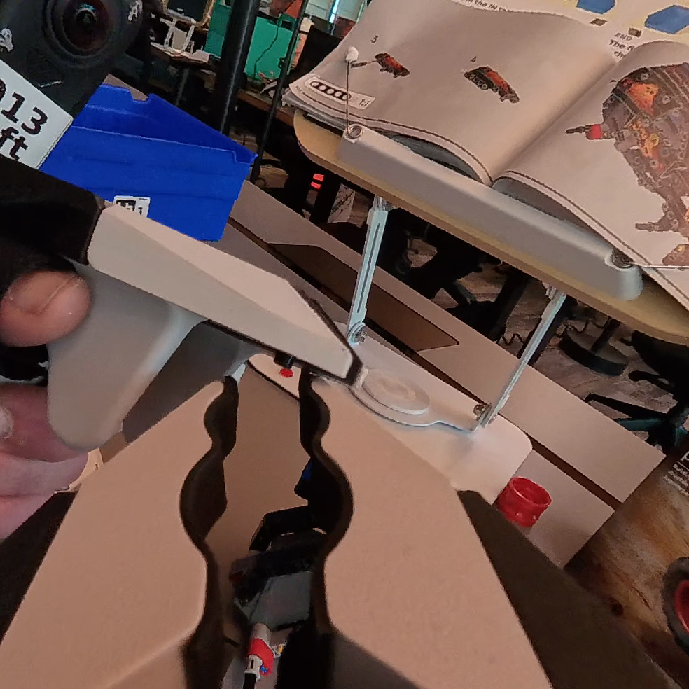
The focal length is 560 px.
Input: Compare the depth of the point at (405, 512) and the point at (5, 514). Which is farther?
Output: The point at (5, 514).
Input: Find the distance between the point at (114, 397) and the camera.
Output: Approx. 13.1 cm.
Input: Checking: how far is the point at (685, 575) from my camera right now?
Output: Approx. 32.0 cm.
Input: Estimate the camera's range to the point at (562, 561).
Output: Approx. 38.1 cm.
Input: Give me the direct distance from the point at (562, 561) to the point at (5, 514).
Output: Approx. 34.7 cm.
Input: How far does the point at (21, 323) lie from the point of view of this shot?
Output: Approx. 12.5 cm.
